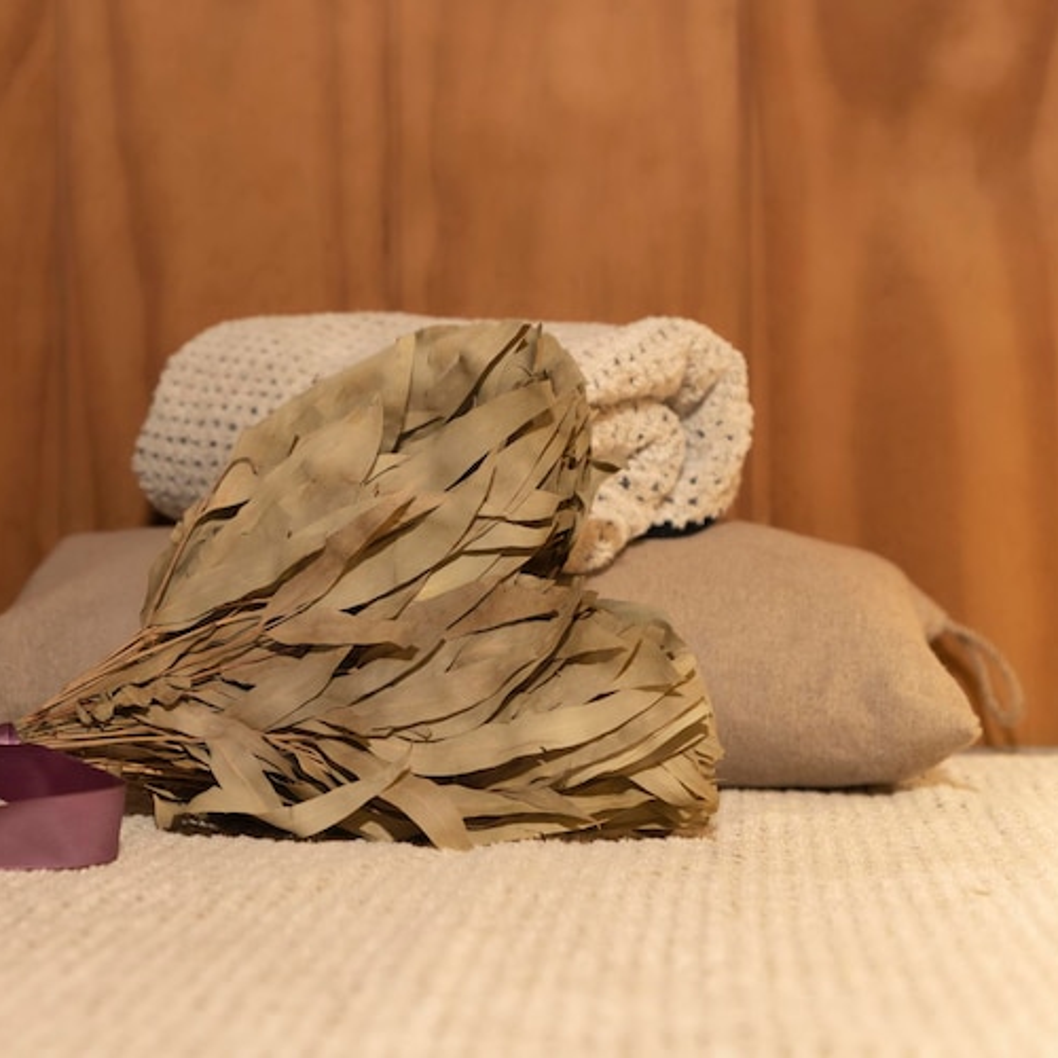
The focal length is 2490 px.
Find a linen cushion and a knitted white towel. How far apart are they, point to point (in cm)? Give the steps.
Linen cushion: pixel (722, 591), depth: about 106.6 cm
Knitted white towel: pixel (621, 369), depth: about 108.3 cm
Difference across the image: about 10.5 cm
Depth difference = 108.3 - 106.6 = 1.7 cm
Straight-line distance = sqrt(difference across the image^2 + depth difference^2) = sqrt(10.5^2 + 1.7^2) = 10.6 cm
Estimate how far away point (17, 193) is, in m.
1.315
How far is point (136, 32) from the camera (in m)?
1.307
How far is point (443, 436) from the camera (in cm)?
93.6
